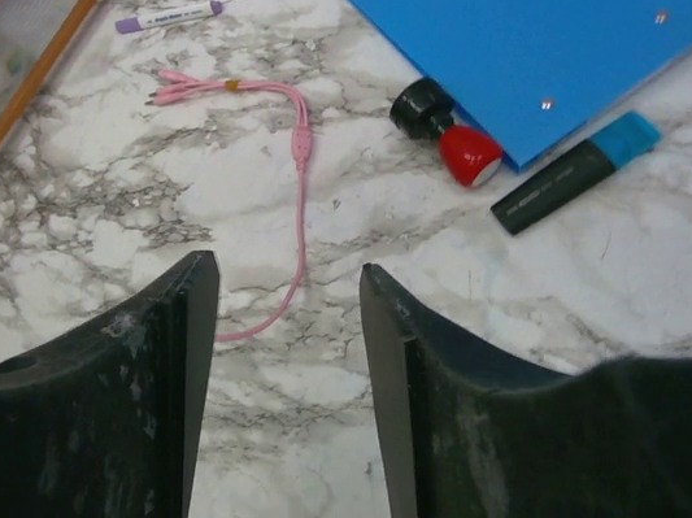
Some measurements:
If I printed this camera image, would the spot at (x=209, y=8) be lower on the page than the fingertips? no
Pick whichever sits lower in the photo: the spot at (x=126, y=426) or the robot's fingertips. the spot at (x=126, y=426)
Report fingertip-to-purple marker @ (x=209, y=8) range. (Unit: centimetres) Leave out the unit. 41.0
